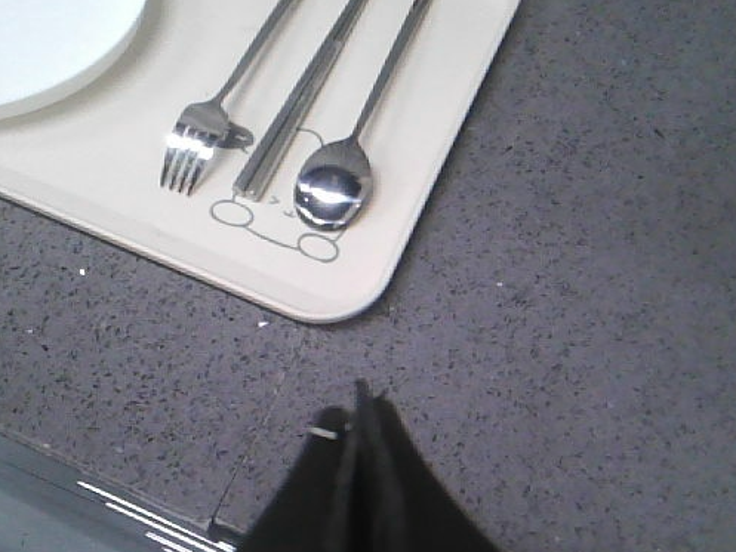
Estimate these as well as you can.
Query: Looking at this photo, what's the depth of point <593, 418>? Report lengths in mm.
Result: Around 316 mm.
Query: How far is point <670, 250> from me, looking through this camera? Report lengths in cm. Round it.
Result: Approximately 36 cm.
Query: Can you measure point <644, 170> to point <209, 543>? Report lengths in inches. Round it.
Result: Looks like 11 in.
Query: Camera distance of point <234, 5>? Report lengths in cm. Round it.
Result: Depth: 42 cm.
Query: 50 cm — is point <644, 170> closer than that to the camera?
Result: Yes.
